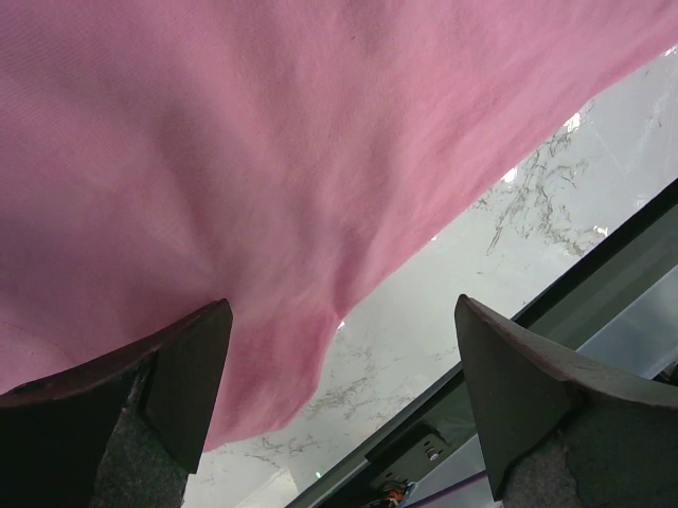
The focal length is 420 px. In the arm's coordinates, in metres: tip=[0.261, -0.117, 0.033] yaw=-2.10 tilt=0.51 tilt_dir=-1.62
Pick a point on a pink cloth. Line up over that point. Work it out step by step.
Pink cloth: at (260, 153)
Spot straight below the gripper: (309, 264)
Offset right in the image ~ -0.014 m
Offset up in the image ~ 0.052 m
Image right, in the arm's axes = (cos(yaw), sin(yaw)) = (cos(-2.10), sin(-2.10)) = (-0.505, -0.863)
Image up, in the arm's axes = (-sin(yaw), cos(yaw)) = (0.863, -0.505)
Move = offset right * image right + offset up * image up = -0.014 * (-0.505, -0.863) + 0.052 * (0.863, -0.505) = (0.052, -0.014) m
New position = tip + move = (0.261, -0.117) + (0.052, -0.014) = (0.313, -0.131) m
Length of the move = sqrt(0.052**2 + (-0.014)**2) = 0.054 m
Lined up before the move (within 0.02 m)? 0.054 >= 0.02, so no
